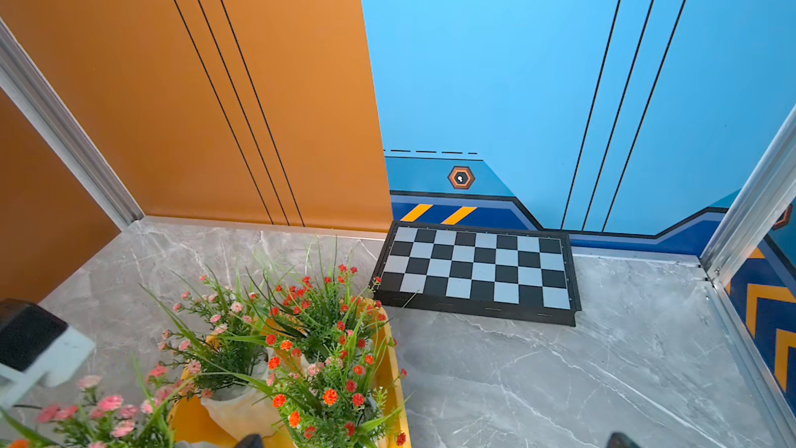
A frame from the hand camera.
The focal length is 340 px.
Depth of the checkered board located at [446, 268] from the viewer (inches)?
21.6
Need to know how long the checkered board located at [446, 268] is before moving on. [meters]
0.314
